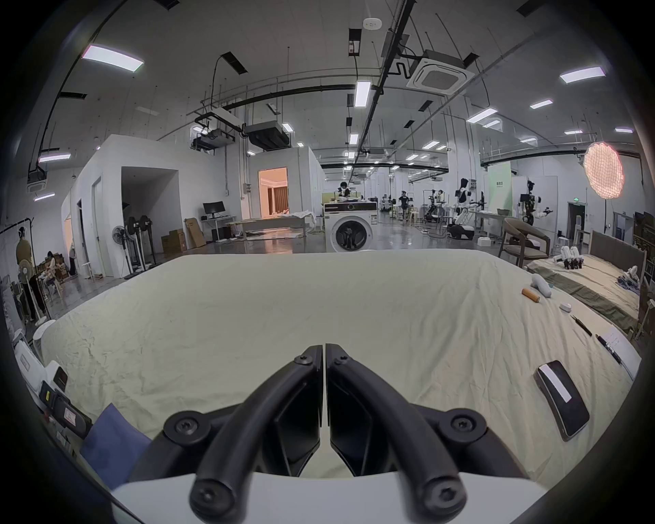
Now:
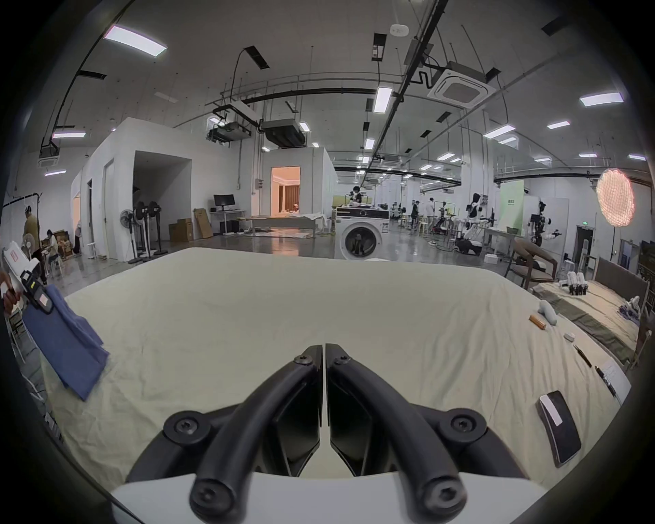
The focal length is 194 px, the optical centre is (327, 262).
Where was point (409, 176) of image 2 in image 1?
[397, 167]
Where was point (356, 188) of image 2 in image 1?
[343, 184]
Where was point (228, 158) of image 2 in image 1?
[214, 165]
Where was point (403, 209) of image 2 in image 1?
[393, 200]
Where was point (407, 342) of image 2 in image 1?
[394, 322]
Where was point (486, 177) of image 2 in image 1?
[473, 162]
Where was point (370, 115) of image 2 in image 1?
[352, 110]
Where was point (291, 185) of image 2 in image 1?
[279, 187]
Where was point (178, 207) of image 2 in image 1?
[168, 218]
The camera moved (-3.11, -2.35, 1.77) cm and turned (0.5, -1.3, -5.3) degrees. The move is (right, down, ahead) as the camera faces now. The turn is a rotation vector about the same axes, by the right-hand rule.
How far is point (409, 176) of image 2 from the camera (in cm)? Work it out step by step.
In image 1: (397, 167)
Lens distortion: too large to triangulate
Estimated depth ≈ 695.1 cm
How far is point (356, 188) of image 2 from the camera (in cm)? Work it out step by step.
In image 1: (343, 184)
Lens distortion: small
Corrected for the turn = (343, 184) rotated by (-0.5, 1.3, 5.3) degrees = (354, 188)
Shift in x = 354 - 356 = -2 px, too small to triangulate
Estimated depth ≈ 685.3 cm
